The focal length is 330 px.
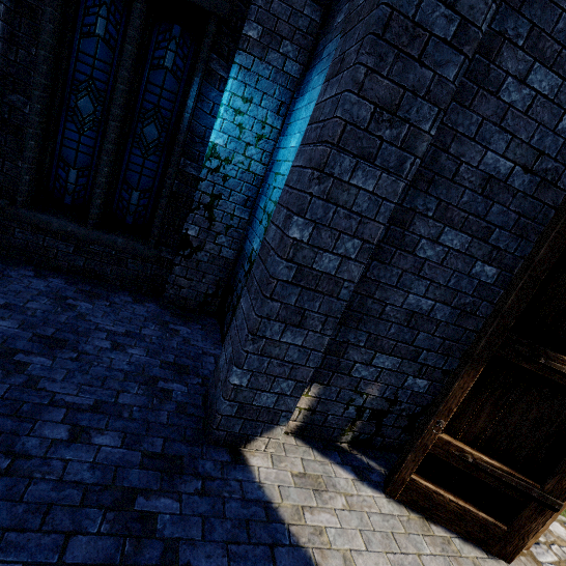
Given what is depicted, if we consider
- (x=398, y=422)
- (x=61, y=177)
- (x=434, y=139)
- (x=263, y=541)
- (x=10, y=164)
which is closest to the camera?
(x=263, y=541)

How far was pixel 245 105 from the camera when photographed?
504 centimetres

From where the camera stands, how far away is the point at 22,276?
15.9ft

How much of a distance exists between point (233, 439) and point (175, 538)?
108 cm

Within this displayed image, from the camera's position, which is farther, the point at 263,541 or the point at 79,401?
the point at 79,401

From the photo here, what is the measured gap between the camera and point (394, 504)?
3.59m

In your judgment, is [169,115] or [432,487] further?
[169,115]

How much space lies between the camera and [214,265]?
5.78 meters

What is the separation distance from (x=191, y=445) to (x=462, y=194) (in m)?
3.62

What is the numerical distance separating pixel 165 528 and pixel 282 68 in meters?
5.70

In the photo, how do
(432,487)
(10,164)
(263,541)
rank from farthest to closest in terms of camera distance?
1. (10,164)
2. (432,487)
3. (263,541)

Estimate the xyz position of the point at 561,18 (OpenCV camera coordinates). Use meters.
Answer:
(2.31, -2.20, 2.96)

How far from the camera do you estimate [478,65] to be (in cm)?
294

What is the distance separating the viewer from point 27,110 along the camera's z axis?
4652 mm

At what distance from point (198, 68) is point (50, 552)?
5.65m

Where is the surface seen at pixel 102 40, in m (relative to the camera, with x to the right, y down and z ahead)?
(-2.69, -3.58, 4.88)

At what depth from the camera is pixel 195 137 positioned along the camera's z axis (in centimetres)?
528

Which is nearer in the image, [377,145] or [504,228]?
[377,145]

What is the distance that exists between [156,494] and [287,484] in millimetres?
1287

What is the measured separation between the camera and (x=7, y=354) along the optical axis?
334 cm

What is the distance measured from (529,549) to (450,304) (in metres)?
2.92

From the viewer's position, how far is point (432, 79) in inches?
102

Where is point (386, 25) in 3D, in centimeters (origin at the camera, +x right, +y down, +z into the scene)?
(71, -179, 240)
